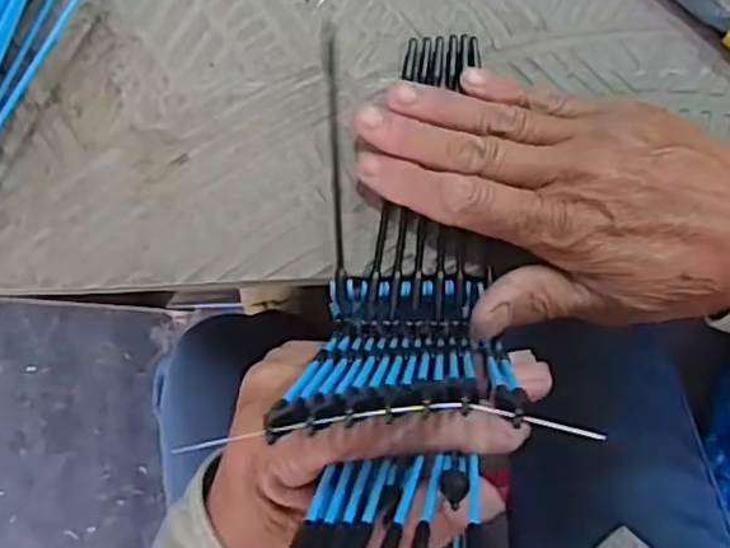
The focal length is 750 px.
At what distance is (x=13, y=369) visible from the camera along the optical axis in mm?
1056

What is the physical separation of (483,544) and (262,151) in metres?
0.373

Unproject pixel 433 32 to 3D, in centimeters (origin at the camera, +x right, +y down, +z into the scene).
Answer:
(2.8, -10.2, 30.2)

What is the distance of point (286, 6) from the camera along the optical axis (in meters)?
0.306

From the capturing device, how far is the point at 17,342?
105.6 centimetres

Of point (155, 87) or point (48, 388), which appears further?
point (48, 388)

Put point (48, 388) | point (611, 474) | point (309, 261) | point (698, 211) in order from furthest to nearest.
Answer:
1. point (48, 388)
2. point (611, 474)
3. point (309, 261)
4. point (698, 211)

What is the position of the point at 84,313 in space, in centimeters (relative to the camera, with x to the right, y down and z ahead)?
(-37.8, 4.6, 106.3)

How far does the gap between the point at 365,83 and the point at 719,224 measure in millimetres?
145

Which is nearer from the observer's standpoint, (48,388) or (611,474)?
(611,474)

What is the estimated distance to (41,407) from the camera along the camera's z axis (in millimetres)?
1050

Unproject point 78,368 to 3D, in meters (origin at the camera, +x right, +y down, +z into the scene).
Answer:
(-0.384, 0.118, 1.067)

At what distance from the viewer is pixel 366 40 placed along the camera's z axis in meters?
0.303

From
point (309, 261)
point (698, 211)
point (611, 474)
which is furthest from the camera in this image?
point (611, 474)

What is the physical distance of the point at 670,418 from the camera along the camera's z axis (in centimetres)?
48.4

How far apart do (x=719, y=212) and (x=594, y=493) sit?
0.930ft

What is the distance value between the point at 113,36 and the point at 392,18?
0.379 feet

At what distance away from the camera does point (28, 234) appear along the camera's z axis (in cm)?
30.1

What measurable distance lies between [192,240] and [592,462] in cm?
31.6

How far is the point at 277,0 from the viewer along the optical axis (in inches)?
12.03

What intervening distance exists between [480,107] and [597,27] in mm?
69

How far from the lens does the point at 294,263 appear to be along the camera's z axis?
29.6 centimetres

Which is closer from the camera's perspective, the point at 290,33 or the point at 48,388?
the point at 290,33
